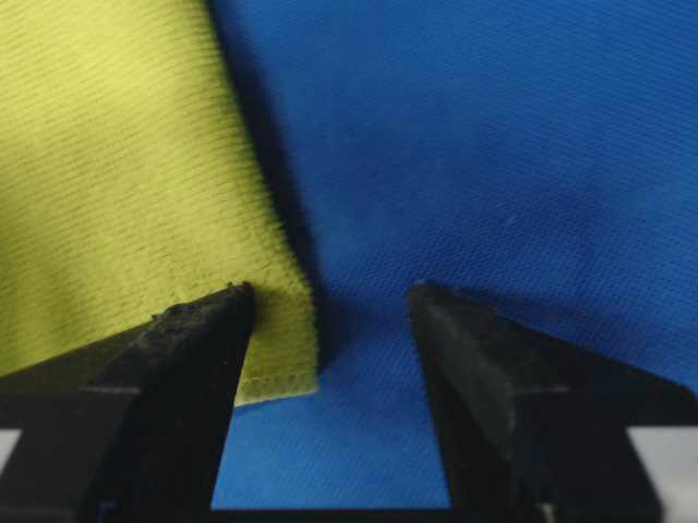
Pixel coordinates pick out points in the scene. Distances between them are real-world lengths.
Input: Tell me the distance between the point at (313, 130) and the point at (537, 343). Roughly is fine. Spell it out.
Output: Seventy-five millimetres.
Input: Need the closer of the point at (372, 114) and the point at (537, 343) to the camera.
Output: The point at (537, 343).
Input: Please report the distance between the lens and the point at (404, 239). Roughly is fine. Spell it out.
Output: One hundred fifty-seven millimetres.
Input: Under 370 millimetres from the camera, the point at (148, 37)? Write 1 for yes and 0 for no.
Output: 1
